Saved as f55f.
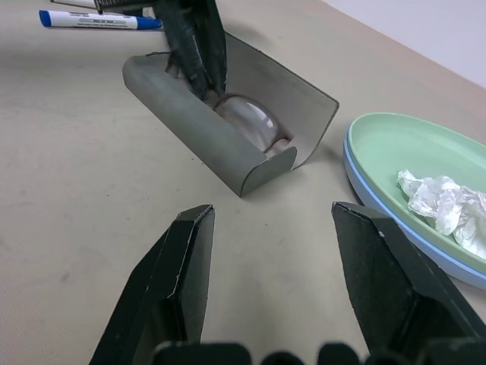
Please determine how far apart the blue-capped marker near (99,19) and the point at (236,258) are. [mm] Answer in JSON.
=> {"result_mm": 310}
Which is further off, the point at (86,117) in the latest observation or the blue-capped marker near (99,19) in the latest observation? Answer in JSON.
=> {"result": "blue-capped marker near (99,19) in the latest observation"}
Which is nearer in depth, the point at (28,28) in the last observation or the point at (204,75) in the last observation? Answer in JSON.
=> {"result": "point at (204,75) in the last observation"}
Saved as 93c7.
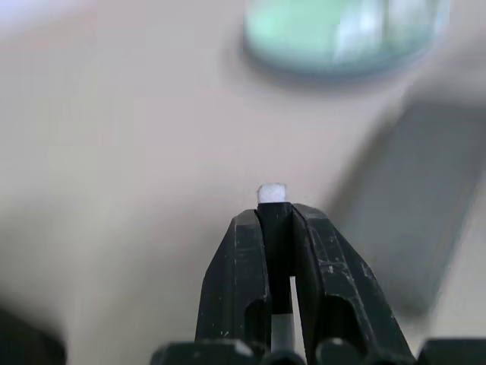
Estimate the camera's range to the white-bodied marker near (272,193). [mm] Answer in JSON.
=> {"result_mm": 97}
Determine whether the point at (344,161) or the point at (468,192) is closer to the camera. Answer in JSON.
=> {"result": "point at (468,192)"}
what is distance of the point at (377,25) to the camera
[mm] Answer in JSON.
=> {"result_mm": 285}
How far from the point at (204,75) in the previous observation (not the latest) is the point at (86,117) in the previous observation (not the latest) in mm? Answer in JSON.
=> {"result_mm": 92}
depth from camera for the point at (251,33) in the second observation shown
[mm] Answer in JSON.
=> {"result_mm": 295}
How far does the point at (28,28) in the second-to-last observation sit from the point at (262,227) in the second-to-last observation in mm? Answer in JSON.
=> {"result_mm": 304}
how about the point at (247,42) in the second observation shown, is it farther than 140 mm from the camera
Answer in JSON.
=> {"result": true}
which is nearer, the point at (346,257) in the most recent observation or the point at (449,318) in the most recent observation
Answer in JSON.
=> {"result": "point at (346,257) in the most recent observation"}
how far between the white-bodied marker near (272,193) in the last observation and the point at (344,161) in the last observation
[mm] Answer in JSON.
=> {"result_mm": 125}
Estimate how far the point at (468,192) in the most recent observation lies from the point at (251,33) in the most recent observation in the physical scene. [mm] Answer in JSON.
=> {"result_mm": 232}
